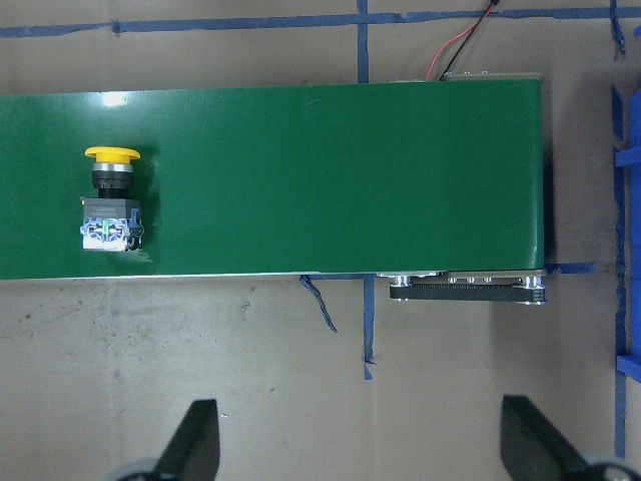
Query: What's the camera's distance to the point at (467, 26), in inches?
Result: 17.2 in.
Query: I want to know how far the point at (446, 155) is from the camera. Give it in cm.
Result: 37.5 cm.
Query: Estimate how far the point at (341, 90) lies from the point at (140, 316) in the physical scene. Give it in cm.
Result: 28.4 cm.
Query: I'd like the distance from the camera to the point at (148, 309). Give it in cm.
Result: 45.3 cm.
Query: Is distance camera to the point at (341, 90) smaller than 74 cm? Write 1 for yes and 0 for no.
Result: 1
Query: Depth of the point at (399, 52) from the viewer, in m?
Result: 0.439 m.
